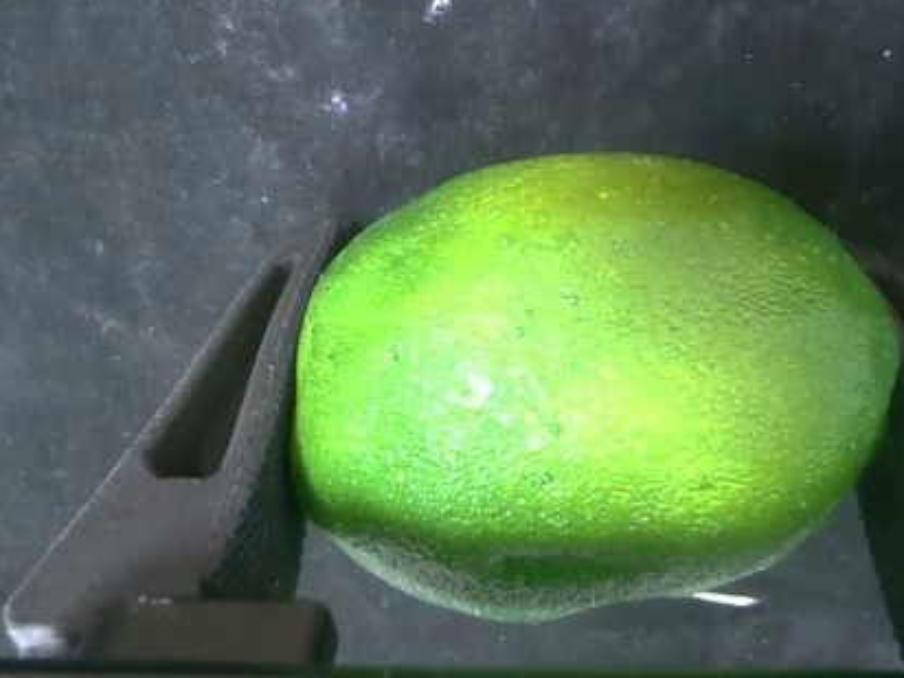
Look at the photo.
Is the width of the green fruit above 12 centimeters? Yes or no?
no
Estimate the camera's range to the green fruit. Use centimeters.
I'd say 7.4 centimeters.
